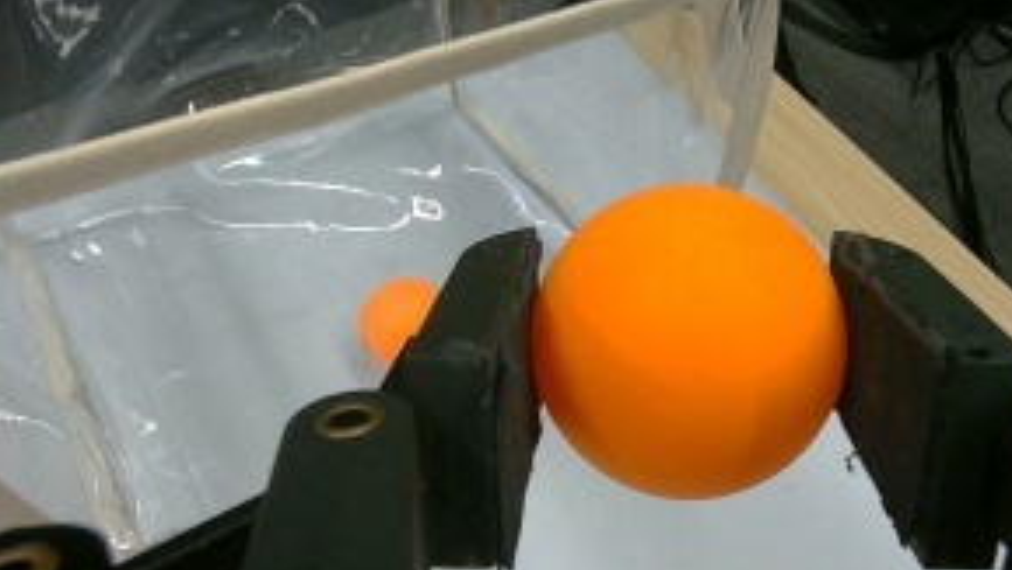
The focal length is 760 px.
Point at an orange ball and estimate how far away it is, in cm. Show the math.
Location: (393, 312)
Opposite edges: (369, 343), (420, 282)
Apparent size = √((420 − 369)² + (343 − 282)²) = 80 px
True size ≈ 3.4 cm
Depth = focal length × true size ÷ apparent size = 760 × 3.4 ÷ 80 = 32.3 cm
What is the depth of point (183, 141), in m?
0.14
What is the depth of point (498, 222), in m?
0.40
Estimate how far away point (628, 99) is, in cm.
47.8
